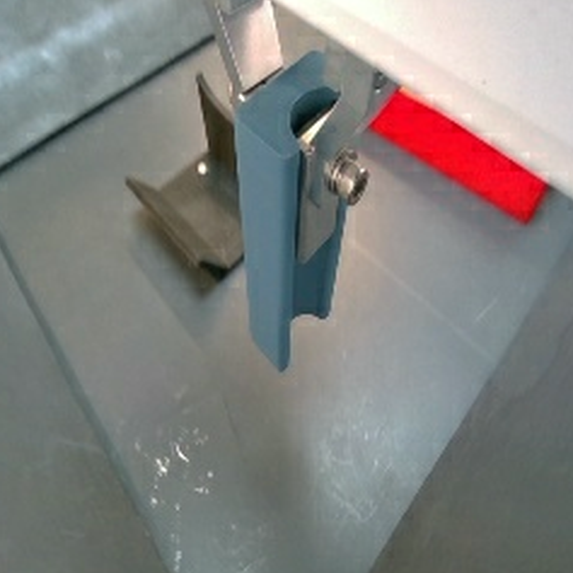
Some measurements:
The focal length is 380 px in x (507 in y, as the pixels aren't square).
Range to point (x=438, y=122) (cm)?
I'd estimate 38.0 centimetres.
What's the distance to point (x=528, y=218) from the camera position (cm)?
Estimated at 36.3 centimetres.
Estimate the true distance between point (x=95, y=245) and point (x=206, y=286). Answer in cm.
Looks like 12.8 centimetres.
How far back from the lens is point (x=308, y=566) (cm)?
23.9 centimetres, roughly.
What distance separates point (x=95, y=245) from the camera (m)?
It's about 0.375 metres away.
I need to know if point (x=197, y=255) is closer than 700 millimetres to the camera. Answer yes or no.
Yes.
